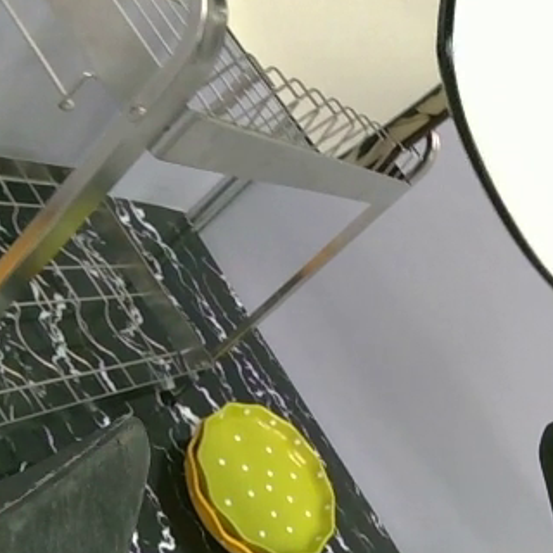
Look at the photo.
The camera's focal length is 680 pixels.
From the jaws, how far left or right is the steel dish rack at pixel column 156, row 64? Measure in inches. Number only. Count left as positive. 3.6
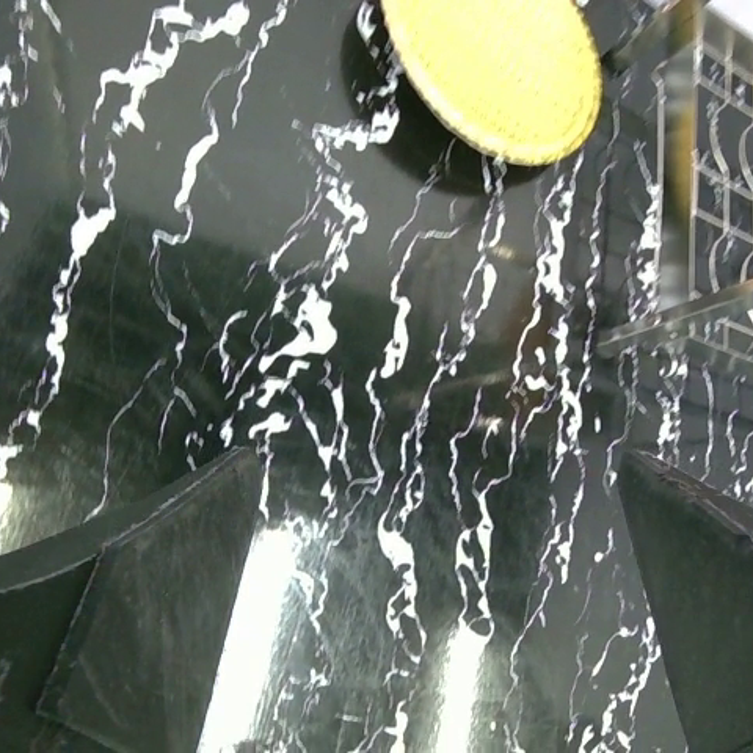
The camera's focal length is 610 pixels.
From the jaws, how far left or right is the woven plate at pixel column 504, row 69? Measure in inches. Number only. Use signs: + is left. -1.5
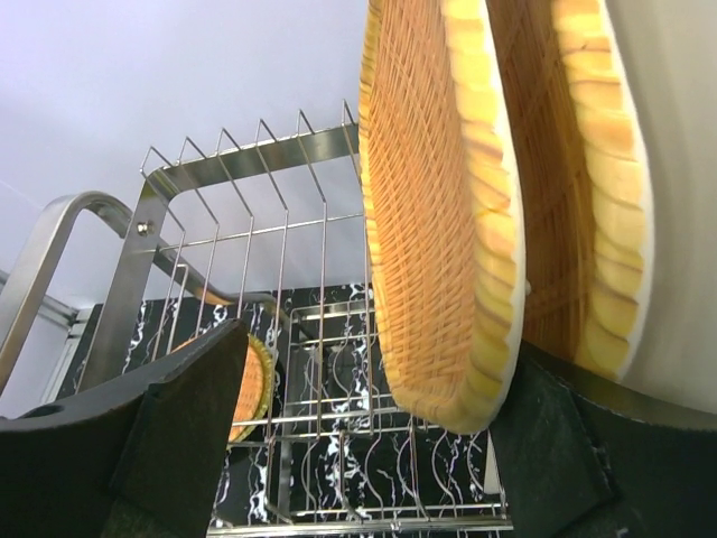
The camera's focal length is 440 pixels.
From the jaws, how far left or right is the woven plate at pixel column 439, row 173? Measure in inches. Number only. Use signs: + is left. -1.3
